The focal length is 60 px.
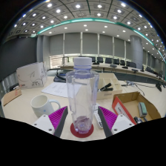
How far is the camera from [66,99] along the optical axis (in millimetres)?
380

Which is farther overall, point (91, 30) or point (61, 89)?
point (91, 30)

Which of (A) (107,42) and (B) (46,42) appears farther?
(A) (107,42)

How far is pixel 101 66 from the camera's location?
1652mm

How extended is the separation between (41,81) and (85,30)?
15.748 ft

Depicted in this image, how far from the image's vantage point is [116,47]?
4358 mm

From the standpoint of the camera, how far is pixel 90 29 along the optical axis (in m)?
3.19

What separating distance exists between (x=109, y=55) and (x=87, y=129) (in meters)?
5.52

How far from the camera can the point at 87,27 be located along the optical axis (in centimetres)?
296.4

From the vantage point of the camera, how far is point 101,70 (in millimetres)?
1743

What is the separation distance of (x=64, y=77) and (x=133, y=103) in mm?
656

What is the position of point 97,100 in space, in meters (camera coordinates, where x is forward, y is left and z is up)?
(0.370, -0.083, -0.106)

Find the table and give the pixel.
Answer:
(22, 114)

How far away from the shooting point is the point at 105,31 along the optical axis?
10.569 ft

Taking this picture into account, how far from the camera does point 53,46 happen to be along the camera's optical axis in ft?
13.86

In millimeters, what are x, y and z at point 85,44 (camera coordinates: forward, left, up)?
(4304, -166, 2931)

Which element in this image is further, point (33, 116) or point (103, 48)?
point (103, 48)

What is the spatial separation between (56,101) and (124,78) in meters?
2.01
